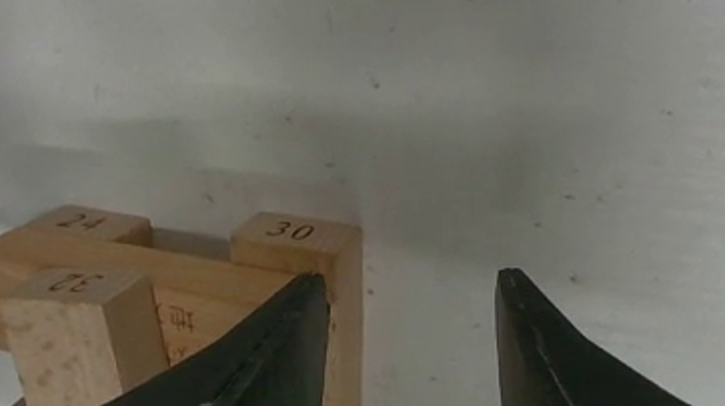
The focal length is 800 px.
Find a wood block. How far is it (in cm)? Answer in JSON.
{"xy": [85, 341], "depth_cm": 14.4}
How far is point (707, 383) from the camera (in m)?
0.16
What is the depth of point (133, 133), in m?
0.18
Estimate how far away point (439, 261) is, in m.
0.17
